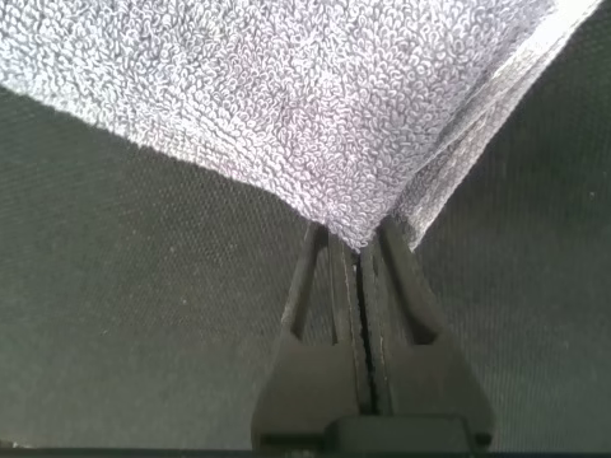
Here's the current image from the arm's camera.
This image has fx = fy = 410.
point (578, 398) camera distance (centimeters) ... 17.8
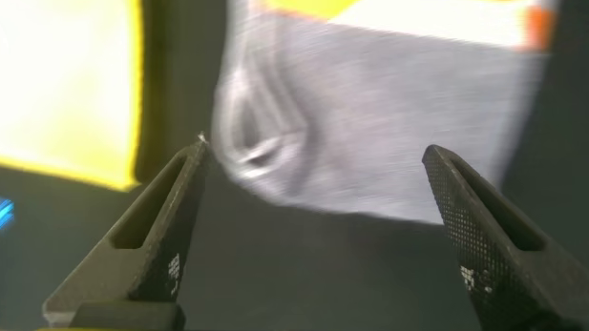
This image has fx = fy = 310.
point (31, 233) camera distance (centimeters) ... 28.2
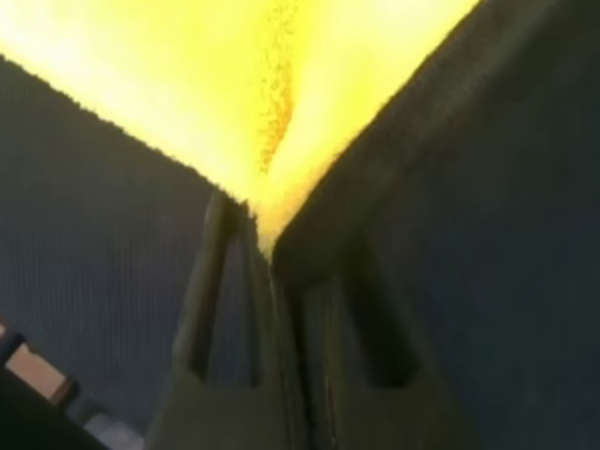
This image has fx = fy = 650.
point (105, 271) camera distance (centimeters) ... 21.3
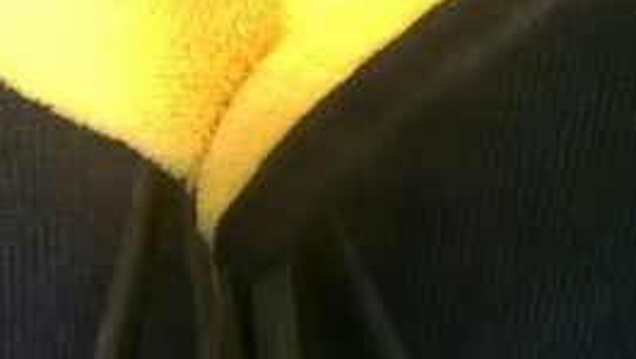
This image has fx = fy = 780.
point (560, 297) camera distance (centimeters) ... 13.3
